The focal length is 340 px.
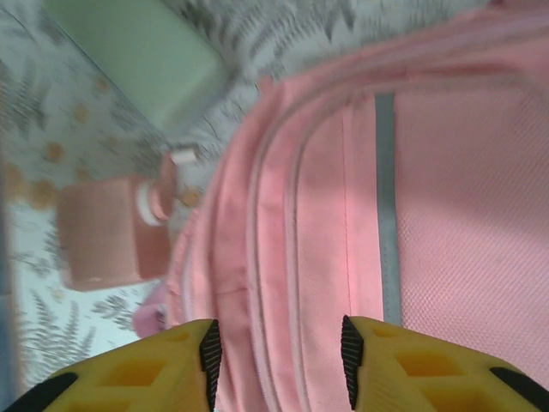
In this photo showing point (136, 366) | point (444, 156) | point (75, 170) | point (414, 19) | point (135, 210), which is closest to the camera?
point (136, 366)

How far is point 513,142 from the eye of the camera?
17.8cm

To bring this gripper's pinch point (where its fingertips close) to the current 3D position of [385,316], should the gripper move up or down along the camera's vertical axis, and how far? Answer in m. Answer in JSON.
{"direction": "down", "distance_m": 0.026}

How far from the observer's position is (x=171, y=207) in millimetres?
263

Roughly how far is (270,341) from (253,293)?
1.18 inches

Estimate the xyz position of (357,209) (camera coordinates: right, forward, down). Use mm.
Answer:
(46, 193, 2)

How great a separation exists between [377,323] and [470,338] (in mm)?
124

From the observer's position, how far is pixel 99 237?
0.752 feet

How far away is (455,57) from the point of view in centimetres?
19.8

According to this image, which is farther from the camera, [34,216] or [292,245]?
[34,216]

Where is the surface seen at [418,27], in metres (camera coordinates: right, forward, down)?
(0.113, 0.264, -0.142)

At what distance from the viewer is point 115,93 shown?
0.974 ft

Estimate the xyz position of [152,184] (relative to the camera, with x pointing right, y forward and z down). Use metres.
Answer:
(-0.091, 0.244, -0.015)

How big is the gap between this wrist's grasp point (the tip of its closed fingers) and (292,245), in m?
0.108

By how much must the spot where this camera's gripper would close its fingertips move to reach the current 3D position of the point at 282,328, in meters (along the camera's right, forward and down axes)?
(0.002, 0.106, 0.037)

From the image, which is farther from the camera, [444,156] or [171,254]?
[171,254]

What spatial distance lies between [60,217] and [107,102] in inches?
4.63

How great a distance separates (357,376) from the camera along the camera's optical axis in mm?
79

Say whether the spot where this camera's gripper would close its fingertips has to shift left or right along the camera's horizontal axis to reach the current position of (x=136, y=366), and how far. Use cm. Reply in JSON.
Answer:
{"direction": "left", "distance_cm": 3.1}

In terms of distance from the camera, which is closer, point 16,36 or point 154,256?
point 154,256

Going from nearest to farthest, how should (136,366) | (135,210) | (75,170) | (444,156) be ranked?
(136,366) → (444,156) → (135,210) → (75,170)

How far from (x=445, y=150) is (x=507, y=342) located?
0.104 metres

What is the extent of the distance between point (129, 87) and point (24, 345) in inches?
9.56

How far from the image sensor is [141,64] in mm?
246

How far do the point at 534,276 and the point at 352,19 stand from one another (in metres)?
0.227

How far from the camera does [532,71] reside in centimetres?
18.8

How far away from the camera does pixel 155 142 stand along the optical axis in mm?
288
